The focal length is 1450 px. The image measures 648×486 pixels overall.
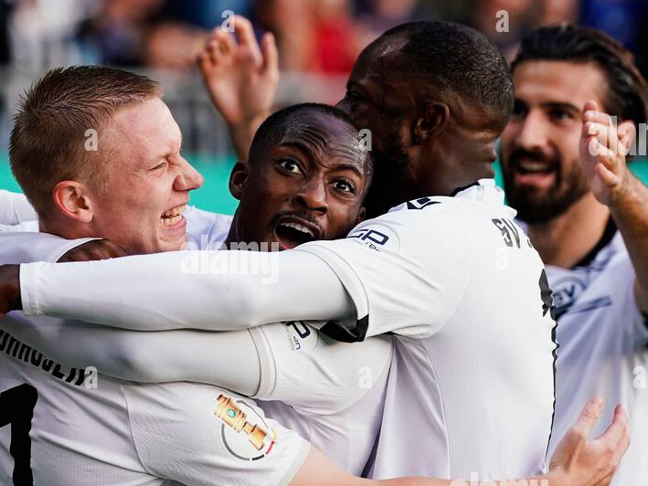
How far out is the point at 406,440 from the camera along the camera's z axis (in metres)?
3.19

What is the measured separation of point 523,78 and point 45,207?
5.95ft

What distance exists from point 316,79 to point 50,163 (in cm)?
478

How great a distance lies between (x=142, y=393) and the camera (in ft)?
9.57

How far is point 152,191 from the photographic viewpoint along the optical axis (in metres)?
3.16

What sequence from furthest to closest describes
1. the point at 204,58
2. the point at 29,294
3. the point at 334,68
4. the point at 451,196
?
the point at 334,68, the point at 204,58, the point at 451,196, the point at 29,294

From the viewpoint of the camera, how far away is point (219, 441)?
287 cm

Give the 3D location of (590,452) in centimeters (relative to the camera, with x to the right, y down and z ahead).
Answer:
(60, 47, 330)

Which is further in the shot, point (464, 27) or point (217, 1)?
point (217, 1)

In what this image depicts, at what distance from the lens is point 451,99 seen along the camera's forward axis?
3359 mm

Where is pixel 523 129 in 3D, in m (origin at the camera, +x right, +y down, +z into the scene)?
(0.59, -0.34, 4.41)

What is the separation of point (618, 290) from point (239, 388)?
1.75 meters

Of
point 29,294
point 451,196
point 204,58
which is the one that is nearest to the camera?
point 29,294

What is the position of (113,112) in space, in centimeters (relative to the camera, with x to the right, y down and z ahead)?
(-46, -28, 315)

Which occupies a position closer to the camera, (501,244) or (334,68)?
(501,244)

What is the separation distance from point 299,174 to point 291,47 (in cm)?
587

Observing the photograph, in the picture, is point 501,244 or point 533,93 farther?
point 533,93

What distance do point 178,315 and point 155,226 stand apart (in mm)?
405

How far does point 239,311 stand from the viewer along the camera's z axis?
9.29 feet

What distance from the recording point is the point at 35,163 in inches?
125

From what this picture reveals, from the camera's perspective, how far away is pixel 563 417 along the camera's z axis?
4.23 metres

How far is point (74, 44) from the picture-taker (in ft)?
28.0

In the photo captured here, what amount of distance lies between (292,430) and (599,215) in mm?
1763
